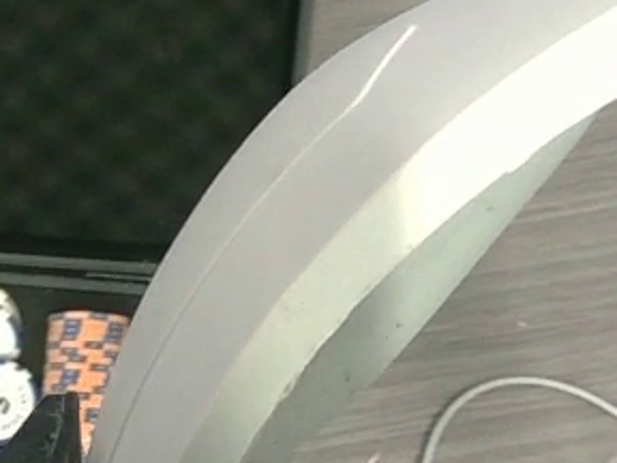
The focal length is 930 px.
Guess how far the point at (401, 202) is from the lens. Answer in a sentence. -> The point at (401, 202) appears at a camera distance of 0.079 m.
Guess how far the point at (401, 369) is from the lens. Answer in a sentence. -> The point at (401, 369) appears at a camera distance of 0.488 m.
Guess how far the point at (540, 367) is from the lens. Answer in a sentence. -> The point at (540, 367) appears at a camera distance of 0.497 m.
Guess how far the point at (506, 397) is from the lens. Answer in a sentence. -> The point at (506, 397) appears at a camera distance of 0.491 m.
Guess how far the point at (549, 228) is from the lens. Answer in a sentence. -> The point at (549, 228) appears at a camera distance of 0.517 m.
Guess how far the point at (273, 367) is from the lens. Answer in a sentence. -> The point at (273, 367) appears at a camera distance of 0.080 m.
